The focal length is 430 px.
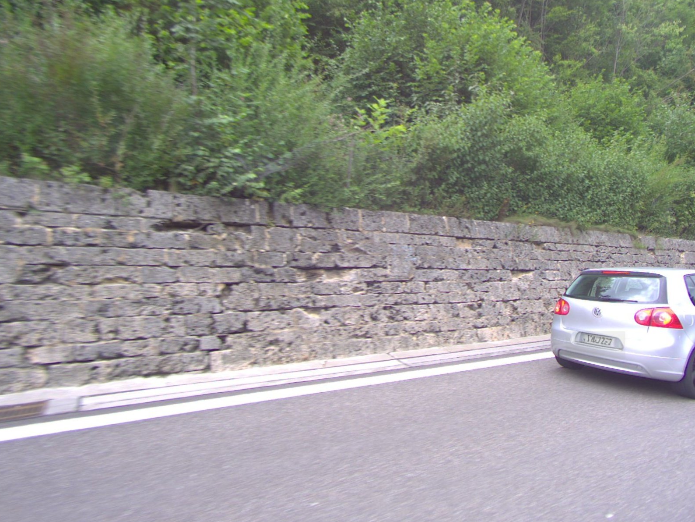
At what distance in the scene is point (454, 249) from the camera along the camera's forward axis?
7.98 meters

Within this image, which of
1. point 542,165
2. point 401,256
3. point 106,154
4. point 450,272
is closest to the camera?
point 106,154

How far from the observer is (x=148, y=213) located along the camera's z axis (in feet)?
18.3

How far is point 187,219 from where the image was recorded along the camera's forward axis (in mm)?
5875

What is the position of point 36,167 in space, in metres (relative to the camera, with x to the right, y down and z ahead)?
(-3.58, -1.04, 5.17)

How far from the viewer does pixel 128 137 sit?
580 cm

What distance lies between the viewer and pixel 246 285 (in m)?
5.95

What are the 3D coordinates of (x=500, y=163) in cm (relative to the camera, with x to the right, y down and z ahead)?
(314, -191, 869)

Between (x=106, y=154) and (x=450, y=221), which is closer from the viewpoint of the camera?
(x=106, y=154)

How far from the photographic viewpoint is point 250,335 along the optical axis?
582 centimetres

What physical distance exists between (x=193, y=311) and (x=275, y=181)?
2515 mm

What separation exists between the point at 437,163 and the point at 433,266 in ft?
6.29

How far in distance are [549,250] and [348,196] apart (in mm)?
5015

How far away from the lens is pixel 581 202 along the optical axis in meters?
10.2

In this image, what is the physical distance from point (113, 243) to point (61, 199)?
0.74 metres

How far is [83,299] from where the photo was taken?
5.06m

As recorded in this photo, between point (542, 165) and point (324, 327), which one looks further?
point (542, 165)

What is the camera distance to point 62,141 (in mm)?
5615

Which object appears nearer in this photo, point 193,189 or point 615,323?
point 615,323

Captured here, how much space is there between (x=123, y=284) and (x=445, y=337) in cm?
492

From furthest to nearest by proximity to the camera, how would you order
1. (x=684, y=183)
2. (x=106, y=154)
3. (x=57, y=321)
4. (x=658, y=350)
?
(x=684, y=183)
(x=106, y=154)
(x=57, y=321)
(x=658, y=350)

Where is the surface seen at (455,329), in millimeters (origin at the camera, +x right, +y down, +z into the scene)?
(1906, 1161, 7506)

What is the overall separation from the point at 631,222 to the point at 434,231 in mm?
7716
